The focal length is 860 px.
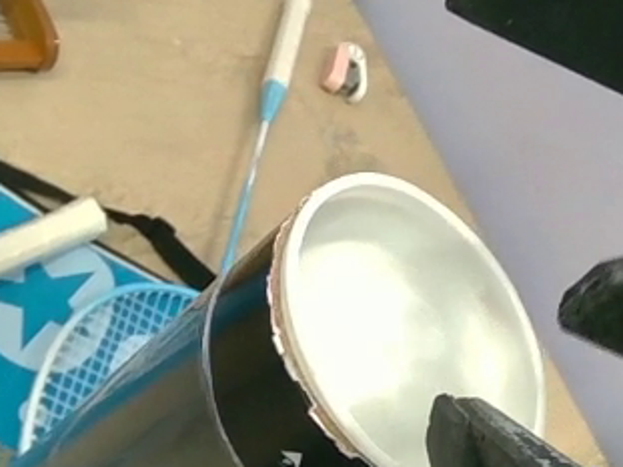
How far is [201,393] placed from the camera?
0.160 metres

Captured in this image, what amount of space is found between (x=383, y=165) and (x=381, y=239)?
71.0 centimetres

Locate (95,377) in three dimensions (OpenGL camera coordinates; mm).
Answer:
(-138, -92, -538)

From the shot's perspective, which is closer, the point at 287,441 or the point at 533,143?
the point at 287,441

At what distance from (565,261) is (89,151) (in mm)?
502

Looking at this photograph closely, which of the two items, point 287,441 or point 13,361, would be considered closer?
point 287,441

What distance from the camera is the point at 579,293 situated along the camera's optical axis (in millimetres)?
126

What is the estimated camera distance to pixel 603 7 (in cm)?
19.1

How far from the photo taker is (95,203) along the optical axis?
0.579 metres

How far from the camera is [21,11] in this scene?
2.153 ft

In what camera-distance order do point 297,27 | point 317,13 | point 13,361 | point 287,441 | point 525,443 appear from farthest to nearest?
point 317,13
point 297,27
point 13,361
point 287,441
point 525,443

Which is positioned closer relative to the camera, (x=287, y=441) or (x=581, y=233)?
(x=287, y=441)

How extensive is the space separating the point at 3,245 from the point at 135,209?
0.139m

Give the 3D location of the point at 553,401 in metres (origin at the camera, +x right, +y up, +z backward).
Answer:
(0.239, -0.168, -0.861)

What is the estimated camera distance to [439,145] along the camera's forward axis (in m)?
0.988

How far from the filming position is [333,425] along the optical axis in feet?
0.461

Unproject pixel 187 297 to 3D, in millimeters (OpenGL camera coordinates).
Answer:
(-90, -46, -612)

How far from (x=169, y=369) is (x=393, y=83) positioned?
0.824m

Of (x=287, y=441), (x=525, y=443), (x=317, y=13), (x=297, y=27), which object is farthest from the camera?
(x=317, y=13)

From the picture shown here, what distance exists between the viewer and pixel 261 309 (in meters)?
0.148

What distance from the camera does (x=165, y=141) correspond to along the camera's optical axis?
70.7 centimetres

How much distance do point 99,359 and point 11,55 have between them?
24.2 cm
